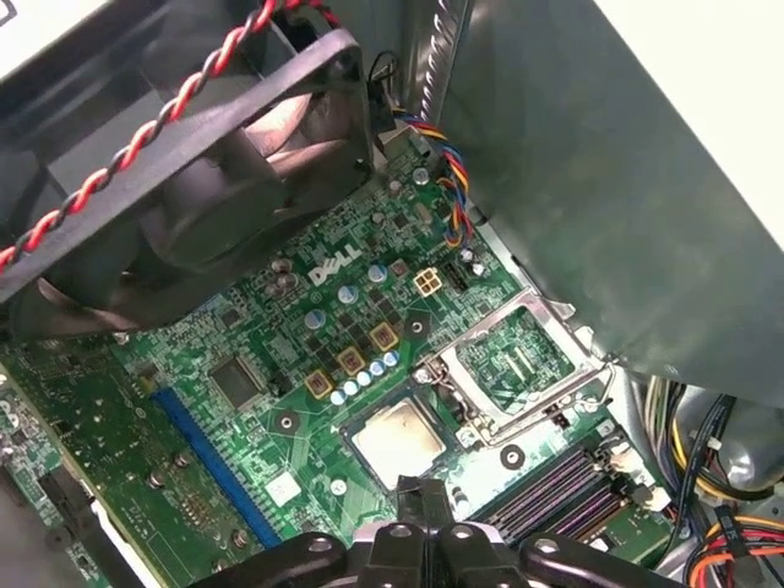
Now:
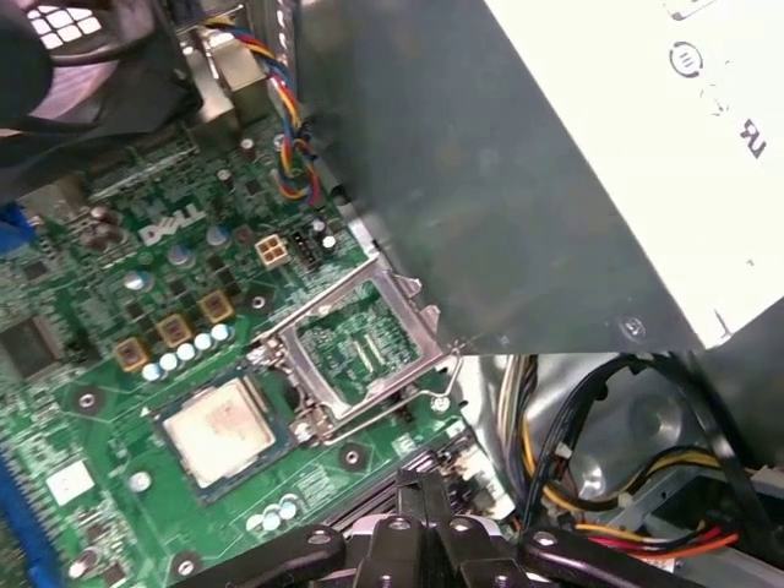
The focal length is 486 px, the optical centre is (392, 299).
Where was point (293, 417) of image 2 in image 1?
[458, 426]
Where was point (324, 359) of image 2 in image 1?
[479, 373]
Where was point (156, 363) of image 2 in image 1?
[340, 390]
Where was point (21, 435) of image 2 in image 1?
[241, 453]
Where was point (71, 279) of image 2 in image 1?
[259, 322]
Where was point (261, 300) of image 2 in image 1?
[419, 325]
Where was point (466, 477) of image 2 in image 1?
[621, 473]
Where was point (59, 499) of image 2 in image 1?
[277, 501]
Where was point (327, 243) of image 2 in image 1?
[477, 270]
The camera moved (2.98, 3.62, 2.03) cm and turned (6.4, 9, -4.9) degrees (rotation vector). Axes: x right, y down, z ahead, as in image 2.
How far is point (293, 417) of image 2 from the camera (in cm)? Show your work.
Match in image 1: (458, 426)
Lens distortion: small
With the camera's turn undone = (458, 426) rotated by (-6.4, -9, 4.9) degrees = (369, 487)
Disparity in x = 369 − 293 = 76 px
Pixels from centre = 369 − 392 = -23 px
Depth = (focal length × move right − pixels from centre × move ahead) / disparity = (486 × 2.98 − (-23) × 2.03) / 76 = (1448.28 − (-46.69)) / 76 = 1494.97 / 76 = 19.7 cm
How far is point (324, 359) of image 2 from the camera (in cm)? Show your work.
Match in image 1: (479, 373)
Lens distortion: small
With the camera's turn undone = (479, 373) rotated by (-6.4, -9, 4.9) degrees = (394, 432)
Disparity in y = 432 − 359 = 73 px
Pixels from centre = 432 − 299 = 133 px
Depth = (focal length × move down − pixels from centre × move ahead) / disparity = (486 × 3.62 − 133 × 2.03) / 73 = (1759.32 − 269.99) / 73 = 1489.33 / 73 = 20.4 cm
